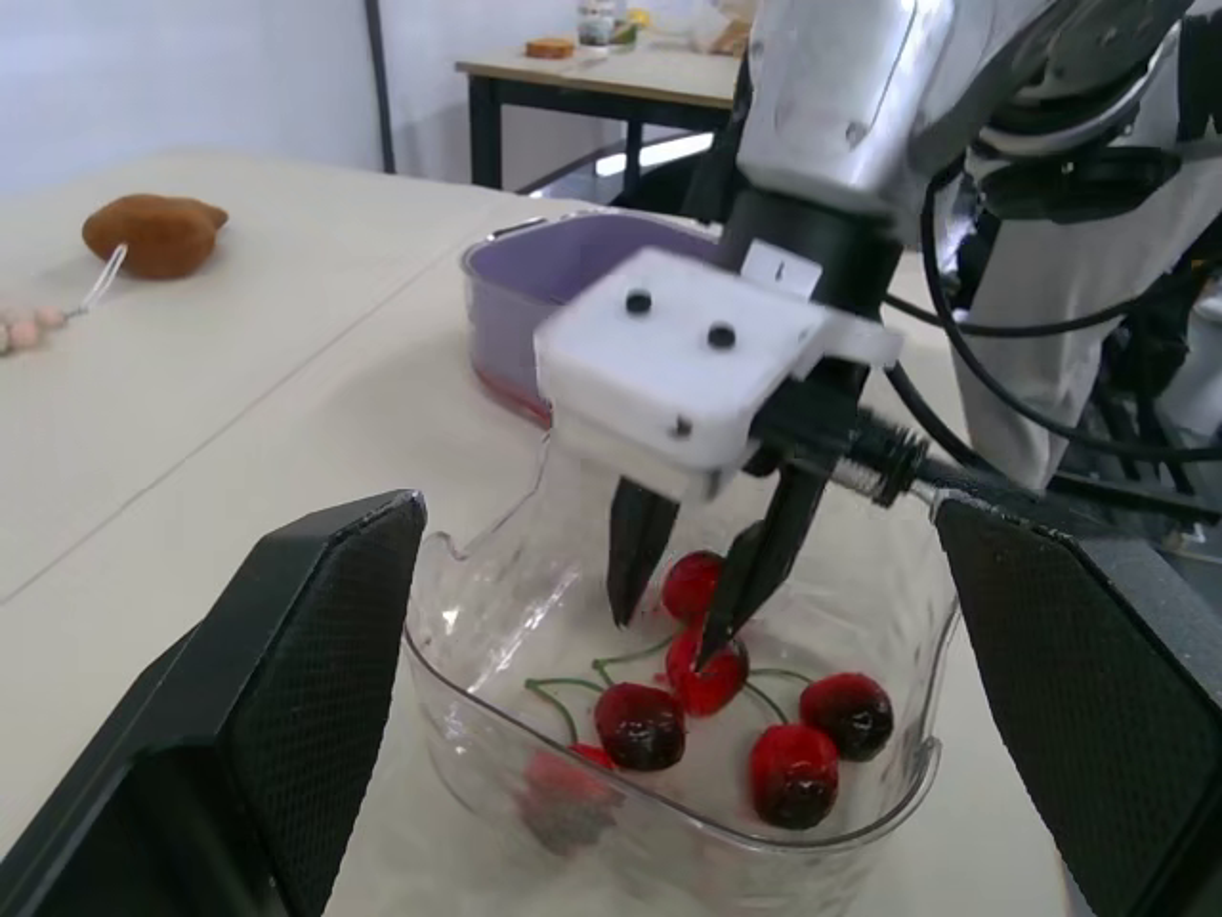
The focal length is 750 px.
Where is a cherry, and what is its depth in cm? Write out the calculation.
Position in the image: (638, 721)
Edges: (596, 727), (684, 727)
Span in the image = 684 - 596 = 88 px
True span ≈ 2.7 cm
Distance = focal length × true span / span in the image = 750 × 2.7 / 88 = 23.0 cm
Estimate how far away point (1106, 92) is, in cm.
25.4
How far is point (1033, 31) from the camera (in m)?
0.17
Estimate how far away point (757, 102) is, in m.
0.19
